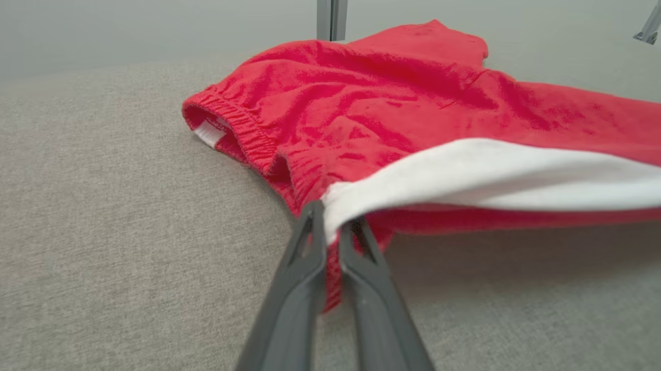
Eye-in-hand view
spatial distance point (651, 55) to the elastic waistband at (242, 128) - 558 mm
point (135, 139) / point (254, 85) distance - 90 mm
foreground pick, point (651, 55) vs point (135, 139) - point (135, 139)
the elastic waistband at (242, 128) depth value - 208 mm
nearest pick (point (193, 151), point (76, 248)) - point (76, 248)
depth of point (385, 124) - 221 mm
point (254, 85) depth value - 237 mm
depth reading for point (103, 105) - 279 mm
